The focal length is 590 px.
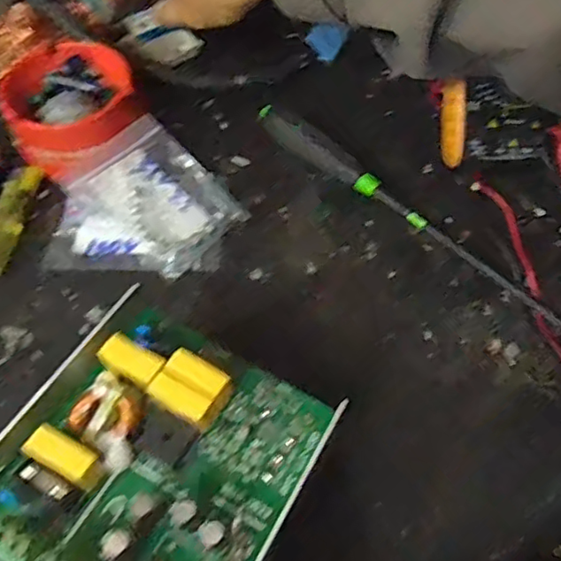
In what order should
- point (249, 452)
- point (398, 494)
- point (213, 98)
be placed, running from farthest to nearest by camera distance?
point (213, 98) > point (398, 494) > point (249, 452)

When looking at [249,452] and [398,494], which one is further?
[398,494]

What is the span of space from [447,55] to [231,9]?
0.454 feet

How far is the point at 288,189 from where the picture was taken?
0.39m

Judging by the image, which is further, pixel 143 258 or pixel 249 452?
pixel 143 258

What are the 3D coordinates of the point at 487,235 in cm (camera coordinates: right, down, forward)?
(13.1, -2.8, 35.6)

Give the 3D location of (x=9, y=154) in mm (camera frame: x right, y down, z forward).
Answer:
(-178, -86, 418)

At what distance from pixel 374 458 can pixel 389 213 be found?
0.15 m

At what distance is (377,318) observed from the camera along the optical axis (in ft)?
1.15

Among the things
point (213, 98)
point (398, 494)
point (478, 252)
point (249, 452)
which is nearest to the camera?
point (249, 452)

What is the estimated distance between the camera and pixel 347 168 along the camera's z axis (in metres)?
0.39

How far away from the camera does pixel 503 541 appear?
0.30m

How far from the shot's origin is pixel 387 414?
32.8 centimetres

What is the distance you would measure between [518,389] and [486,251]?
8.6 cm

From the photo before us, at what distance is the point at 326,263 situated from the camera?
36.6 cm

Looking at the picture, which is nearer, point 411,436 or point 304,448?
point 304,448

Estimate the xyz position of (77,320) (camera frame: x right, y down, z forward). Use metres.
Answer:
(-0.113, 0.021, 0.361)

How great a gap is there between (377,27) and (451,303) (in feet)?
0.55

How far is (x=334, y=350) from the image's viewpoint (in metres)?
0.34

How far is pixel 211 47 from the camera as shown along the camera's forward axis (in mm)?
451

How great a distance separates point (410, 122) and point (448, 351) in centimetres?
17.5

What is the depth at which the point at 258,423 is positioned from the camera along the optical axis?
0.27 meters

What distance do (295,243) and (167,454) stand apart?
159mm
